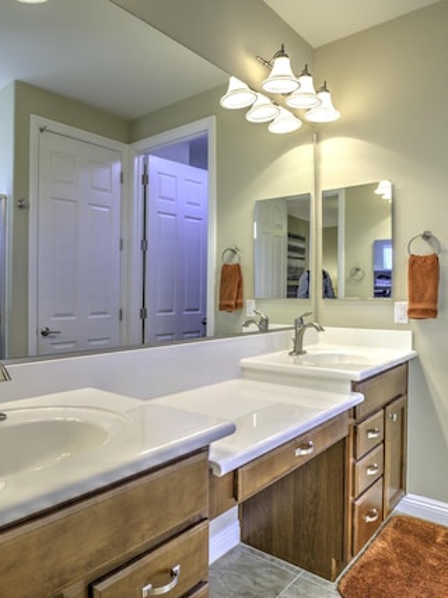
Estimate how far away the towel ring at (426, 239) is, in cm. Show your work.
Opposite edges: (406, 244), (440, 244)
Physical span ≈ 17.0 cm
Span in the image = 440 − 406 = 34 px
Focal length ≈ 440 px
Distance from the camera = focal length × physical span ÷ span in the image = 440 × 17.0 ÷ 34 = 220.0 cm
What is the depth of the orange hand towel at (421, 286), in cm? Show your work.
Opposite edges: (423, 254), (423, 319)
Physical span ≈ 32.6 cm
Span in the image = 319 − 254 = 65 px
Distance from the camera = focal length × physical span ÷ span in the image = 440 × 32.6 ÷ 65 = 220.7 cm
